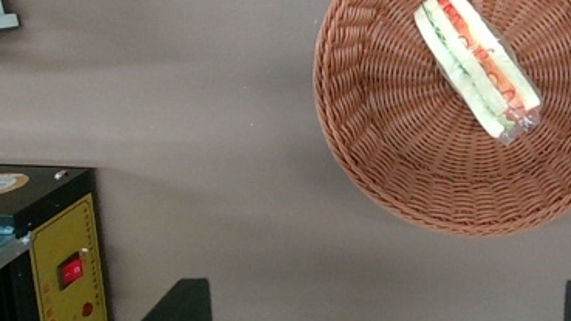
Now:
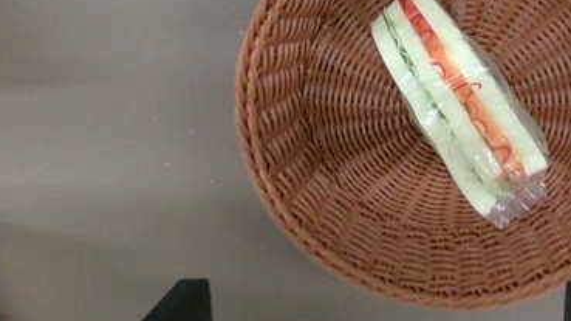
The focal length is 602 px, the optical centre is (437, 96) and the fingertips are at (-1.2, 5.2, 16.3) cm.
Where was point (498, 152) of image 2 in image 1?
[506, 94]
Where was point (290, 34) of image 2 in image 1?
[354, 20]
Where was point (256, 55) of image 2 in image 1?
[331, 32]
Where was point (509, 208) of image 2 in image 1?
[513, 133]
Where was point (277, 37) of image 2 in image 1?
[346, 21]
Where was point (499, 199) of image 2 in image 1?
[506, 127]
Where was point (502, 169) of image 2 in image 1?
[508, 105]
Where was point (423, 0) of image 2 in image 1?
out of view
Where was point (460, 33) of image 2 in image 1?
[479, 17]
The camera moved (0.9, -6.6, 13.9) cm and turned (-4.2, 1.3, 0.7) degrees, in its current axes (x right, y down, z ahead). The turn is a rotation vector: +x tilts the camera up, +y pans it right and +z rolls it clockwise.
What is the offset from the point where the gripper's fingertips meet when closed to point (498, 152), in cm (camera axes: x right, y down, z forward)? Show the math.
Same point in image 1: (506, 94)
Lens distortion: small
Without the rotation = (506, 94) rotated by (4.2, -1.3, -0.7) degrees = (492, 49)
Shift in y = 49 - 152 = -103 px
Pixels from centre = 49 - 96 = -47 px
Depth = (focal length * move down - pixels from centre * move ahead) / shift = (602 * (-6.6) - (-47) * 13.9) / (-103) = (-3973.2 - (-653.3)) / (-103) = -3319.9 / (-103) = 32.2 cm
Right of the camera = (x - centre x) * depth / focal length = (498 - 437) * 32.2 / 602 = 3.3 cm
Down from the camera = (y - centre y) * depth / focal length = (152 - 96) * 32.2 / 602 = 3.0 cm
Offset = (right, down, depth) - fingertips = (3.3, 3.0, 32.2) - (-1.2, 5.2, 16.3) = (4.5, -2.2, 15.9) cm
Between the fingers? no
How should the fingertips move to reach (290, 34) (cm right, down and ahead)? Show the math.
Same point in image 1: (354, 20)
Lens distortion: small
Without the rotation = (354, 20) rotated by (4.2, -1.3, -0.7) degrees = (338, -25)
Shift in y = -25 - 34 = -59 px
Pixels from centre = -25 - 96 = -121 px
Depth = (focal length * move down - pixels from centre * move ahead) / shift = (602 * (-6.6) - (-121) * 13.9) / (-59) = (-3973.2 - (-1681.9)) / (-59) = -2291.3 / (-59) = 38.8 cm
Right of the camera = (x - centre x) * depth / focal length = (290 - 437) * 38.8 / 602 = -9.5 cm
Down from the camera = (y - centre y) * depth / focal length = (34 - 96) * 38.8 / 602 = -4.0 cm
Offset = (right, down, depth) - fingertips = (-9.5, -4.0, 38.8) - (-1.2, 5.2, 16.3) = (-8.3, -9.2, 22.5) cm
Between the fingers? no
